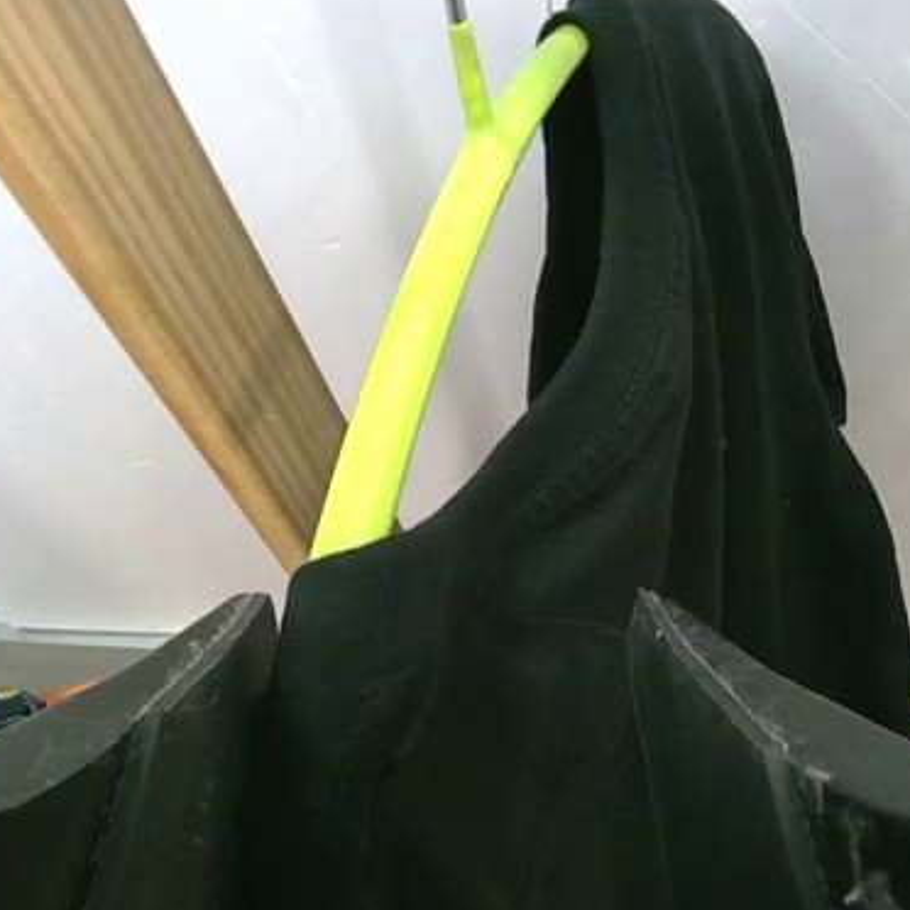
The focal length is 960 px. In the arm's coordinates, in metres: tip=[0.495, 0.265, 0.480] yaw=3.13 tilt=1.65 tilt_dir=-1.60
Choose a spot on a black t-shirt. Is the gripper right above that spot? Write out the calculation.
Black t-shirt: at (453, 891)
Spot straight below the gripper: (449, 615)
Gap right in the picture ≈ -0.002 m
Gap up in the picture ≈ -0.039 m
Picture right, in the arm's axes = (cos(yaw), sin(yaw)) = (cos(3.13), sin(3.13)) = (-1.000, 0.012)
Picture up, in the arm's axes = (-sin(yaw), cos(yaw)) = (-0.012, -1.000)
Move = gap right * picture right + gap up * picture up = -0.002 * (-1.000, 0.012) + (-0.039) * (-0.012, -1.000) = (0.002, 0.039) m
Goal = tip + move = (0.495, 0.265) + (0.002, 0.039) = (0.497, 0.304) m
Distance to move = sqrt(0.002^2 + 0.039^2) = 0.039 m
Lined up (within 0.02 m)? 0.039 >= 0.02, so no
